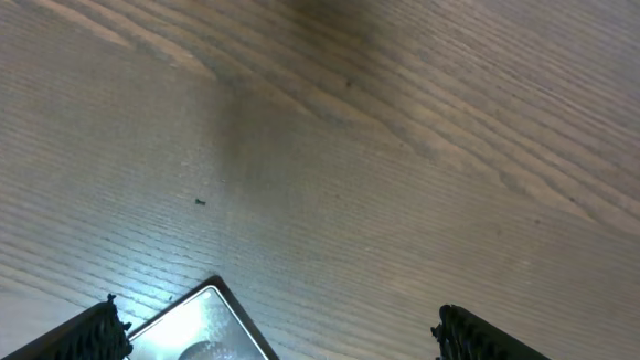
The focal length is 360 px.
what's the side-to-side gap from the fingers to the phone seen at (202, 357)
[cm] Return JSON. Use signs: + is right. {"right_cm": -6.3}
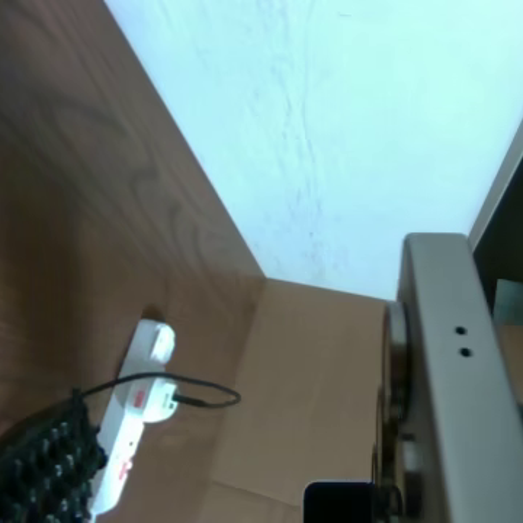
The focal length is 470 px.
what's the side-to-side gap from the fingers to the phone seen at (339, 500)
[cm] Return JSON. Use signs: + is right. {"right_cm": 1.4}
